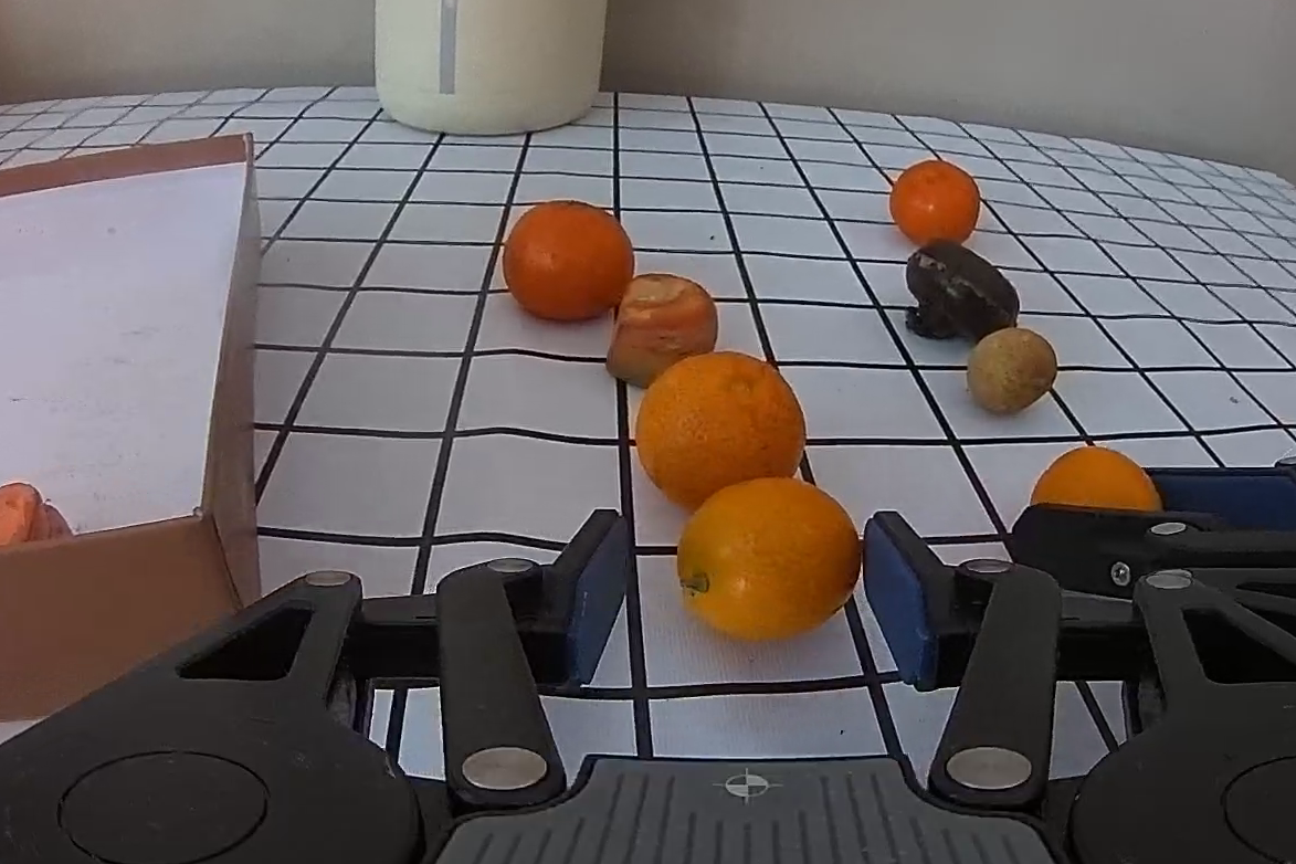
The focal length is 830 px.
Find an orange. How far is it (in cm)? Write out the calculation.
Pixel: (769, 552)
Opposite edges: (768, 478), (768, 639)
Size in pixels = 639 − 478 = 161 px
Actual size ≈ 3.0 cm
Depth = focal length × actual size ÷ size in pixels = 830 × 3.0 ÷ 161 = 15.5 cm
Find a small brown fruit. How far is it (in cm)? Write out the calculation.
Pixel: (1014, 368)
Opposite edges: (993, 332), (1029, 406)
Size in pixels = √((1029 − 993)² + (406 − 332)²) = 82 px
Actual size ≈ 2.5 cm
Depth = focal length × actual size ÷ size in pixels = 830 × 2.5 ÷ 82 = 25.3 cm
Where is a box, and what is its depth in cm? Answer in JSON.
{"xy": [58, 318], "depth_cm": 21.3}
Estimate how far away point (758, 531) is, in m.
0.144
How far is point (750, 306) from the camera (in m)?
0.292
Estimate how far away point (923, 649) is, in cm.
9.9
